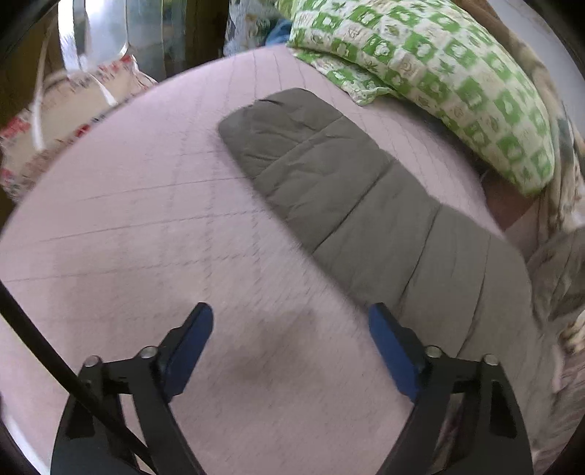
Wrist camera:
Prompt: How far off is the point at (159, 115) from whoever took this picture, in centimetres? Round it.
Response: about 18 centimetres

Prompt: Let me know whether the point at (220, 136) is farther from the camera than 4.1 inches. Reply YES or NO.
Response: YES

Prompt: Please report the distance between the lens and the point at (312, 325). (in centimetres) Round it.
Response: about 14 centimetres

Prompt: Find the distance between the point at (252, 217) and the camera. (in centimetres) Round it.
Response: about 16 centimetres

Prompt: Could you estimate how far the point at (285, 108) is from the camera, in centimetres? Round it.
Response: about 18 centimetres

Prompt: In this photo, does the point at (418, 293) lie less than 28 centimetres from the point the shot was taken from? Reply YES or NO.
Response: YES

